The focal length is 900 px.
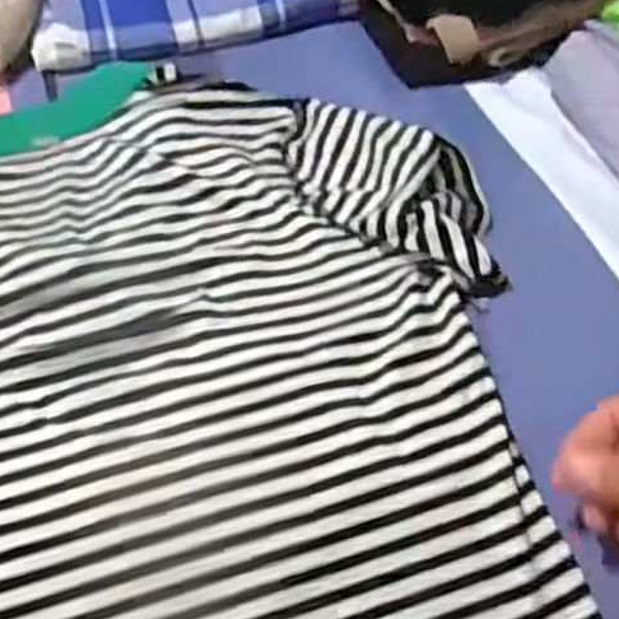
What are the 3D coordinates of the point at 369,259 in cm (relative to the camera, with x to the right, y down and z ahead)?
(3.7, -3.1, 56.8)

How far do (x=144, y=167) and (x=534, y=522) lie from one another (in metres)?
0.343

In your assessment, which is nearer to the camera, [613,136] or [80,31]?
[613,136]

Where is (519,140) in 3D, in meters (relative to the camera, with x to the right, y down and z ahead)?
(0.150, -0.121, 0.664)

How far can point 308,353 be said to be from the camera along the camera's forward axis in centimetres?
52.1

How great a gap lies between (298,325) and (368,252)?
0.071m

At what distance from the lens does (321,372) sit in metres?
0.513

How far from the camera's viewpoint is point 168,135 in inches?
24.90

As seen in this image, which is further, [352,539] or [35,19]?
[35,19]

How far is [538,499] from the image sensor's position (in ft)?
1.557

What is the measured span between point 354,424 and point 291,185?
0.196m

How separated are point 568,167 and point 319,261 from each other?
0.652 feet

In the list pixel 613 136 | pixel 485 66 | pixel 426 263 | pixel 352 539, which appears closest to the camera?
pixel 352 539

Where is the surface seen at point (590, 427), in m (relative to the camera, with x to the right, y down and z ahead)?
(0.135, 0.057, 0.444)

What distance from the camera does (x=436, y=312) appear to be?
0.529m

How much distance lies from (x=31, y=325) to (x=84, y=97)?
0.787 ft

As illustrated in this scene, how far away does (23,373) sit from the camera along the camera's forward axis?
0.508 meters

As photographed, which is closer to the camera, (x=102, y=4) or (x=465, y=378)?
(x=465, y=378)

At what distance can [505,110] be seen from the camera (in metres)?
0.687

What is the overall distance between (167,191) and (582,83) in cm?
30.8

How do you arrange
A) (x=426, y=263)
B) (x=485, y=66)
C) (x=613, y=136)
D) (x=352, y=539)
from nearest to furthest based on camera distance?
1. (x=352, y=539)
2. (x=426, y=263)
3. (x=613, y=136)
4. (x=485, y=66)

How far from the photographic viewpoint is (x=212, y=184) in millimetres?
609

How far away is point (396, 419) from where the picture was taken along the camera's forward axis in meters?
0.495
